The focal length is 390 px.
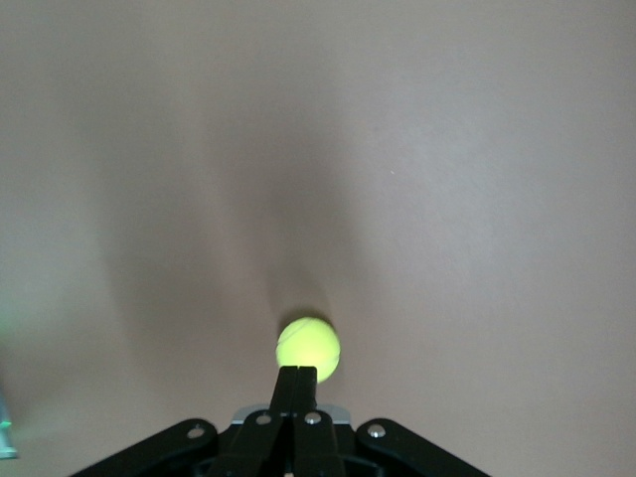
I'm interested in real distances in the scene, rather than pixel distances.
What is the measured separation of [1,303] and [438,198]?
52.6 cm

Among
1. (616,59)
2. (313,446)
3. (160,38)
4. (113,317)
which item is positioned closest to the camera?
(313,446)

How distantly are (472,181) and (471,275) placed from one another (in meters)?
0.095

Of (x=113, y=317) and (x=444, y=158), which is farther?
(x=113, y=317)

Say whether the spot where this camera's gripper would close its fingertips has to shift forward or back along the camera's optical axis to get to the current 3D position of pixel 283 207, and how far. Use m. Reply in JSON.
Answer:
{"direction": "forward", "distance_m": 0.241}

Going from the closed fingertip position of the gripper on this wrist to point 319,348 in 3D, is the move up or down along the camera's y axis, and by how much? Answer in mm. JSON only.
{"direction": "down", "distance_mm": 37}

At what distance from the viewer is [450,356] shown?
40.8cm

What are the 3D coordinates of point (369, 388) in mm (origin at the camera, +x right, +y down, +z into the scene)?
(54, 162, 429)

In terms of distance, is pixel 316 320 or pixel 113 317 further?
pixel 113 317

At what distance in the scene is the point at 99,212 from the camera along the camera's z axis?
43.5 cm

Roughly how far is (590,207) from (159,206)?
1.436 ft

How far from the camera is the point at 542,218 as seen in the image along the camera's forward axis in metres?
0.368

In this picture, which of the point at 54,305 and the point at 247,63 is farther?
the point at 54,305

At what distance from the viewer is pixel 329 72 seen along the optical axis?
0.372 meters

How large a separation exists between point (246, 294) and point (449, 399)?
0.250 meters

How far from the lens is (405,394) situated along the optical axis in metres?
0.424

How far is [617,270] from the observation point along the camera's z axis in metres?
0.366

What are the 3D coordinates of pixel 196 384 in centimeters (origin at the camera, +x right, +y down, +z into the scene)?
(-15.0, 17.0, 46.1)

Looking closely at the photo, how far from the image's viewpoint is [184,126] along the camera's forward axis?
15.89 inches

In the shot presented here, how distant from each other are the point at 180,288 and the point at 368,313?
0.215 metres

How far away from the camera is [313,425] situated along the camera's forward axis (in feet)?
0.373

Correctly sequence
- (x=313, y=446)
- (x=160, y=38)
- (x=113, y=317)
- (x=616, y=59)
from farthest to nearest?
(x=113, y=317)
(x=160, y=38)
(x=616, y=59)
(x=313, y=446)

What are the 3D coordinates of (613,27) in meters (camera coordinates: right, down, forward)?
(0.252, -0.185, 0.330)

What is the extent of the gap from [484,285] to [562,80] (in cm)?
20.1

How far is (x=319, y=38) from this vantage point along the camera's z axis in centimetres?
36.7

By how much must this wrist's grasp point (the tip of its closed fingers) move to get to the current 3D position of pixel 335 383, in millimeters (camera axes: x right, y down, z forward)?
(26, 95, 267)

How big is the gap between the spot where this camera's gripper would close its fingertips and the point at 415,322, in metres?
0.267
